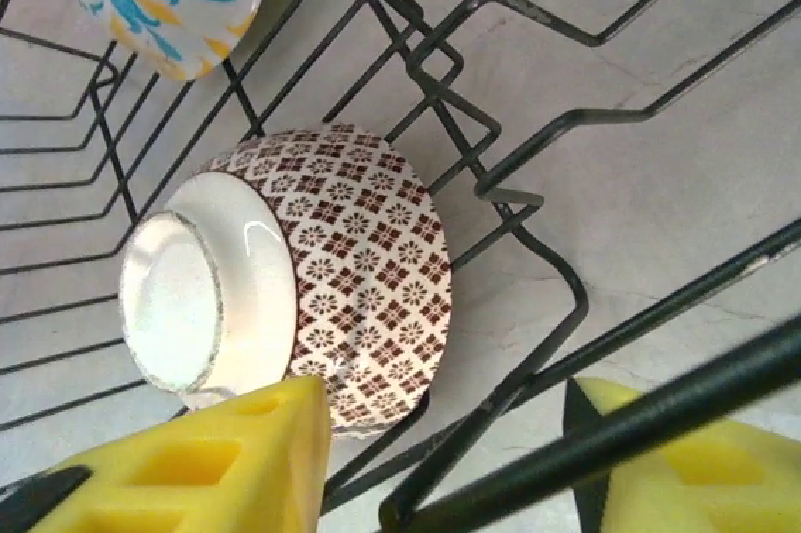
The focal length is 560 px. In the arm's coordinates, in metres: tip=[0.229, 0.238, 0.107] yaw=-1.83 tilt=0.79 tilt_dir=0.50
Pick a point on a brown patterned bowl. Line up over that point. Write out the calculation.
Brown patterned bowl: pixel (322, 216)
Where the gripper would land: (619, 332)
Error right in the image ≈ -0.059 m
Error up in the image ≈ 0.035 m
Image right, in the arm's axes = (cos(yaw), sin(yaw)) = (cos(-1.83), sin(-1.83)) = (-0.256, -0.967)
Image up, in the arm's axes = (-sin(yaw), cos(yaw)) = (0.967, -0.256)
Move = error right × image right + error up × image up = -0.059 × (-0.256, -0.967) + 0.035 × (0.967, -0.256) = (0.049, 0.048) m
Target = tip + move = (0.229, 0.238) + (0.049, 0.048) = (0.278, 0.286) m
Length of the move = √(0.049² + 0.048²) = 0.069 m
Lined up before the move (within 0.02 m)? 0.069 ≥ 0.02, so no
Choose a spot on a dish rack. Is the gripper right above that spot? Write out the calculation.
Dish rack: pixel (573, 463)
Where the gripper would land: (619, 332)
Error right in the image ≈ 0.030 m (as if seen from straight overhead; perspective puts the point's pixel left of the landing spot)
Error up in the image ≈ 0.004 m
Image right, in the arm's axes = (cos(yaw), sin(yaw)) = (cos(-1.83), sin(-1.83)) = (-0.256, -0.967)
Image up, in the arm's axes = (-sin(yaw), cos(yaw)) = (0.967, -0.256)
Move = error right × image right + error up × image up = 0.030 × (-0.256, -0.967) + 0.004 × (0.967, -0.256) = (-0.004, -0.030) m
Target = tip + move = (0.229, 0.238) + (-0.004, -0.030) = (0.225, 0.208) m
Length of the move = √((-0.004)² + (-0.030)²) = 0.030 m
Lined up (within 0.02 m)? 0.030 ≥ 0.02, so no
